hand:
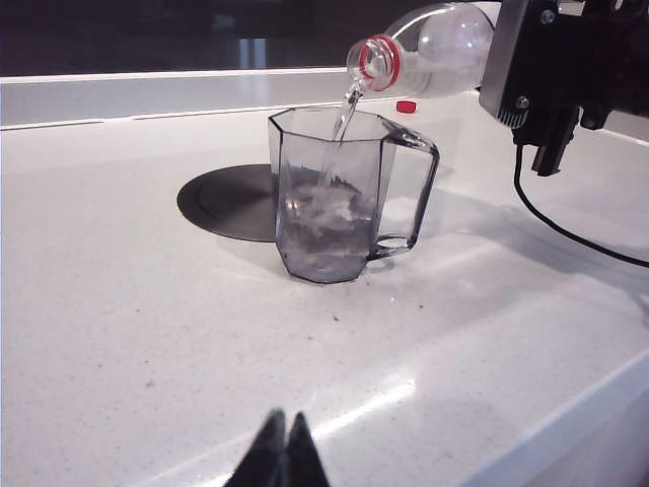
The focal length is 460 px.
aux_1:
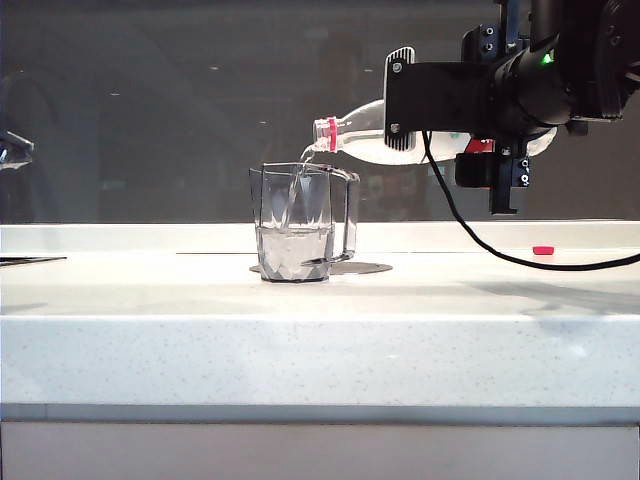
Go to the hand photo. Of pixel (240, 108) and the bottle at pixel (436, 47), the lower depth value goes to the bottle at pixel (436, 47).
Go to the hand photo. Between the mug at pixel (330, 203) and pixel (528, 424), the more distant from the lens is the mug at pixel (330, 203).
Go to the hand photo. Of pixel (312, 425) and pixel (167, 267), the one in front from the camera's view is pixel (312, 425).
